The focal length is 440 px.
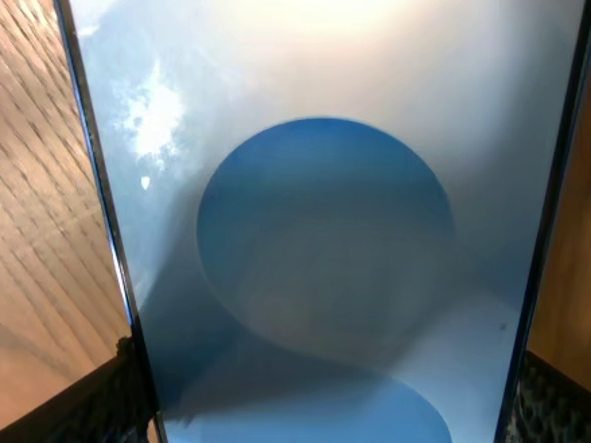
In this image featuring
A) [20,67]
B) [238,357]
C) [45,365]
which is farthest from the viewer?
[45,365]

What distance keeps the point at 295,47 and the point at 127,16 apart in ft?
0.09

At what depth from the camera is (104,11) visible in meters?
0.07

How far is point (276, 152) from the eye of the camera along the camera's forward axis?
7.6 centimetres

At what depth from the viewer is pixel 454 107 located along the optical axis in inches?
2.77

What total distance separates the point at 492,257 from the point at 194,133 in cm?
5.8

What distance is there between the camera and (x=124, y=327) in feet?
0.61

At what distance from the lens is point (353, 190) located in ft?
0.25

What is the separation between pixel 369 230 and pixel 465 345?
0.03 m

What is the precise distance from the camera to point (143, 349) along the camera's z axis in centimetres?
9.1

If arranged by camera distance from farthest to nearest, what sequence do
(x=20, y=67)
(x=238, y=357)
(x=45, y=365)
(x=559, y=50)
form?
1. (x=45, y=365)
2. (x=20, y=67)
3. (x=238, y=357)
4. (x=559, y=50)

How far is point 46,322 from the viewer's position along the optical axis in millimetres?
186

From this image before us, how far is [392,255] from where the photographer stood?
3.15 inches

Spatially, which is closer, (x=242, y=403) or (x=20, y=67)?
(x=242, y=403)

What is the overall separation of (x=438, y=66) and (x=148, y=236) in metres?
0.06

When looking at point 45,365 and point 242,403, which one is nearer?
point 242,403

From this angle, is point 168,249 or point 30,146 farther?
point 30,146

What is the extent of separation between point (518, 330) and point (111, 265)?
0.14 m

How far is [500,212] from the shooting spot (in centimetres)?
7.6

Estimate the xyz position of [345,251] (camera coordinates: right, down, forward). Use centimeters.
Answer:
(0.9, 0.5, 8.1)

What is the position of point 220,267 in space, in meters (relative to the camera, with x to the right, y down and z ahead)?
(-0.014, 0.009, 0.084)

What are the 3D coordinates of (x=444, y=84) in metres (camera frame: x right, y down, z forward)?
(0.024, -0.022, 0.069)

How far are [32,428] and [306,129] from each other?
0.06m
